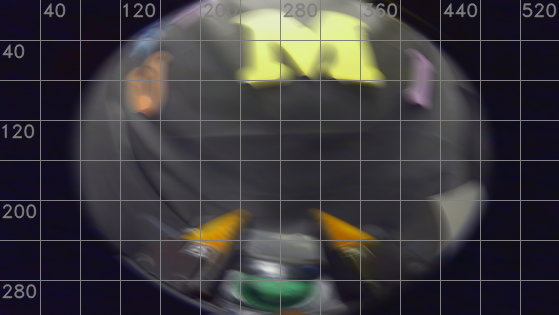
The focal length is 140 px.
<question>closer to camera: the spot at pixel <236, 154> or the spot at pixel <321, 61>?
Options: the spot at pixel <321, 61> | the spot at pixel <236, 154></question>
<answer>the spot at pixel <321, 61></answer>
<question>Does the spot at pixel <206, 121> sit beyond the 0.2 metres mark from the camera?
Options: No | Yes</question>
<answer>Yes</answer>
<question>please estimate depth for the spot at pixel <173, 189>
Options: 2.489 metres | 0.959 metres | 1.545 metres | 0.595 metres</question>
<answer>0.595 metres</answer>
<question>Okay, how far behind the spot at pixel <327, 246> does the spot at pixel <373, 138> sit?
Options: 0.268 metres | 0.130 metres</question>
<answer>0.268 metres</answer>
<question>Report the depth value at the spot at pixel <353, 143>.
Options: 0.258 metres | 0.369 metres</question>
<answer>0.369 metres</answer>
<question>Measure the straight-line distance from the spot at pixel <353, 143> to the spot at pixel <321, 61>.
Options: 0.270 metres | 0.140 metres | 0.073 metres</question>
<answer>0.270 metres</answer>
